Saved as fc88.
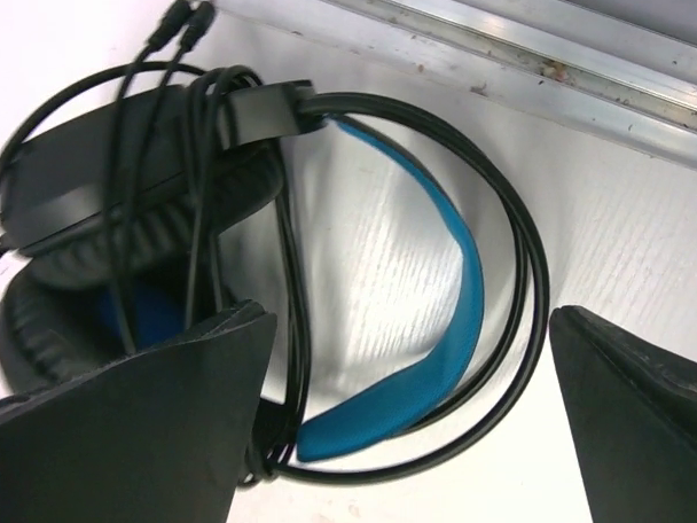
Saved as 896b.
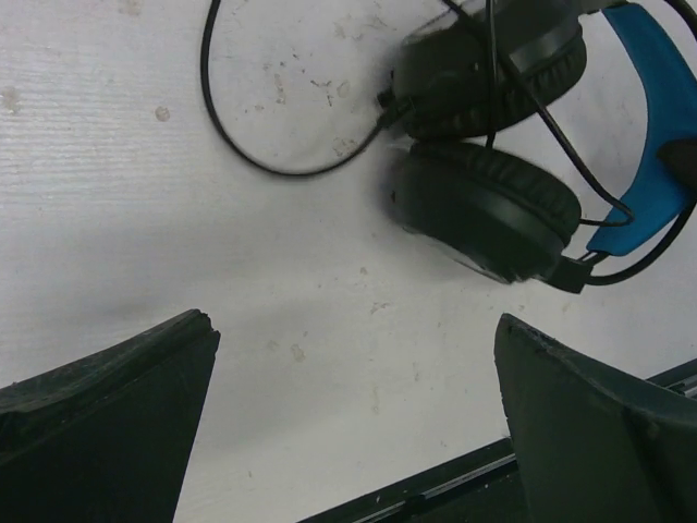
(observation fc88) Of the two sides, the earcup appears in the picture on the left.
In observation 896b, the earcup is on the right.
